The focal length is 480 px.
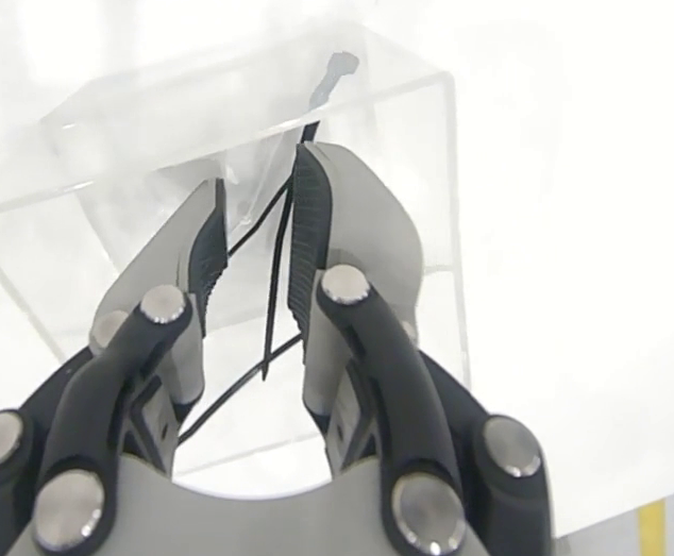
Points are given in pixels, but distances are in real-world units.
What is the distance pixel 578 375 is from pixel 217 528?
0.21 m

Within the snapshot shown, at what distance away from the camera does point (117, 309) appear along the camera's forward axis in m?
0.08

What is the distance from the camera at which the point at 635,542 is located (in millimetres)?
2130

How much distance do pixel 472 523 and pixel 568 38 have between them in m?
0.12

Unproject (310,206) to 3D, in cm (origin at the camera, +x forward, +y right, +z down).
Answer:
(10.3, -0.6, -1.6)

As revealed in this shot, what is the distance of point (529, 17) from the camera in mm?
120

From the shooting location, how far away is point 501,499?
7.4 cm

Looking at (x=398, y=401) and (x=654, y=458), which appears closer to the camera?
(x=398, y=401)

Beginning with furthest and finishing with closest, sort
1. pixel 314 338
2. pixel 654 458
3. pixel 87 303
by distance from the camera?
pixel 654 458, pixel 87 303, pixel 314 338

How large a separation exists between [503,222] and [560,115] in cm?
3.8

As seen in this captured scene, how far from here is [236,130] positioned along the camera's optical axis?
0.393ft

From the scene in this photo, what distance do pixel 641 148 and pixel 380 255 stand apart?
11.2cm

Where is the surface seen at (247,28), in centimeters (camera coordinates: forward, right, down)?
(10.3, -2.1, -6.0)

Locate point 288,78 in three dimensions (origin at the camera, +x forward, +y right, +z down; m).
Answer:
(0.114, -0.012, -0.052)

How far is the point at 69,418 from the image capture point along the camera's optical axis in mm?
67

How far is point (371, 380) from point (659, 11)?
12.8 cm

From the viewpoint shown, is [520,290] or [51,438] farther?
[520,290]

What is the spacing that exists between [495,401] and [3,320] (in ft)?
0.65

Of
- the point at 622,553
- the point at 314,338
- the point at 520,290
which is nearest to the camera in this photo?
the point at 314,338

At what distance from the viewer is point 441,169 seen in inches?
5.73

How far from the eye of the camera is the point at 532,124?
143 mm

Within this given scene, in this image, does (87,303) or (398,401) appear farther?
(87,303)

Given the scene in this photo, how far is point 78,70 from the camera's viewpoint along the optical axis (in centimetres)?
9.9
